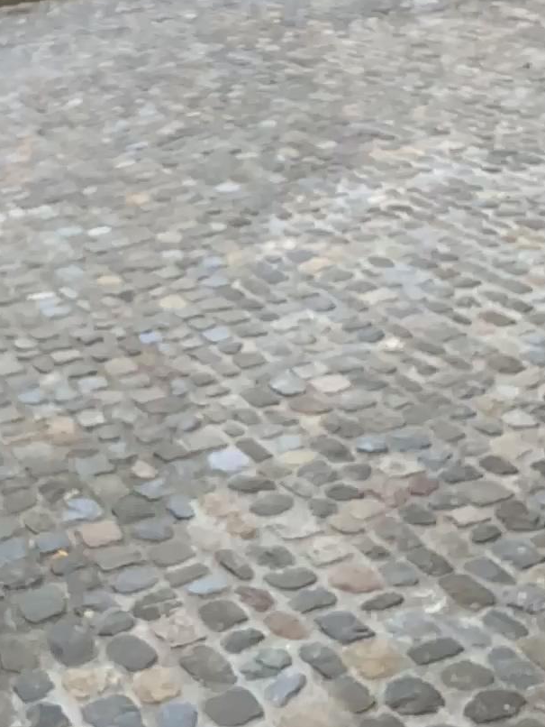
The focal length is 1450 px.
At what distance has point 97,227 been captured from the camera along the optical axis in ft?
16.1

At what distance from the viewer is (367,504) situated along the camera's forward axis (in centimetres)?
309

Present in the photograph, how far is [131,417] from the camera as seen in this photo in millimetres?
3587

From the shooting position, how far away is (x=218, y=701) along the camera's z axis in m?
2.48

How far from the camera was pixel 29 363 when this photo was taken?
3959mm

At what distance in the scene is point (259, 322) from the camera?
4101mm

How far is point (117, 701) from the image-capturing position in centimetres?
251

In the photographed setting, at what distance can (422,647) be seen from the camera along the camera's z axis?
259 centimetres
